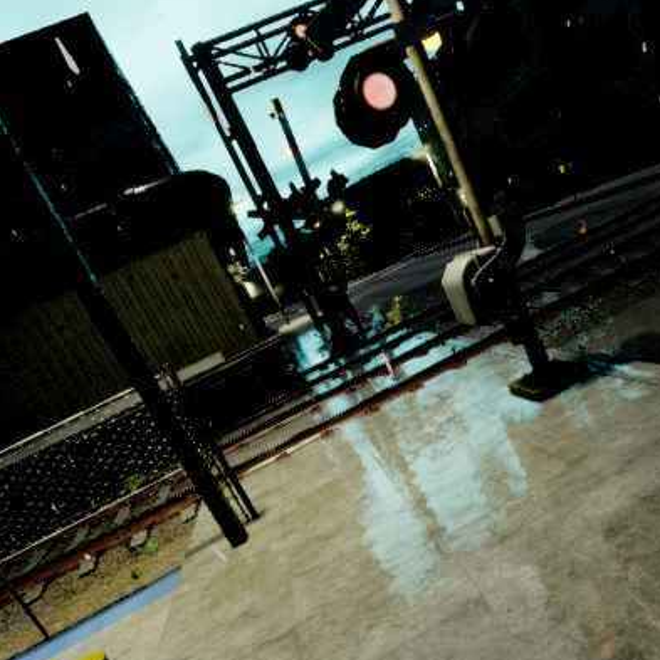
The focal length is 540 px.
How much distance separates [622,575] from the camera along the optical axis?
8.88ft

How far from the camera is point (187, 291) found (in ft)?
40.3

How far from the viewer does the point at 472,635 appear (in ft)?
9.35

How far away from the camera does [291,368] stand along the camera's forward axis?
712 inches

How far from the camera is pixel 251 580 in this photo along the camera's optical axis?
489cm

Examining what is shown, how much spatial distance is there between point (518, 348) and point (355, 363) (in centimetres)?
546

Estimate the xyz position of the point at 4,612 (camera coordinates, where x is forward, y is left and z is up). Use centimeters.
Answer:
(778, 451, -398)

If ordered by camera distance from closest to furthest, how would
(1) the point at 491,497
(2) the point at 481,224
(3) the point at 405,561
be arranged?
(3) the point at 405,561, (1) the point at 491,497, (2) the point at 481,224

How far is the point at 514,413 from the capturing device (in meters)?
5.60

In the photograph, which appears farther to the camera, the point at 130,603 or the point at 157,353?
the point at 157,353

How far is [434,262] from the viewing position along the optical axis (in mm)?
40492

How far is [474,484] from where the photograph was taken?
14.9ft

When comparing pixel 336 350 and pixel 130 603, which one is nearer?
pixel 130 603

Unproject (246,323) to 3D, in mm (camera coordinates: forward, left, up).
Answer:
(12398, 1794, 89)

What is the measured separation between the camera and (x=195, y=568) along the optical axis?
5.81m

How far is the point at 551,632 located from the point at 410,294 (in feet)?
78.0

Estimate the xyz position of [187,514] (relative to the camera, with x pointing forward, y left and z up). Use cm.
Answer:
(789, 204, -271)

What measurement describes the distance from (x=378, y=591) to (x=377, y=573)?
24 centimetres

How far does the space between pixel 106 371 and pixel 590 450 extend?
10.5m

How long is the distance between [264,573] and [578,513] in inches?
115

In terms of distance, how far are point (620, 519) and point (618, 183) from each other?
2997 cm

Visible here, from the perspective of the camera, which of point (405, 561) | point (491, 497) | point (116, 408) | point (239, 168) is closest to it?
point (405, 561)

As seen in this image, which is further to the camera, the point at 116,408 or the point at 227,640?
the point at 116,408
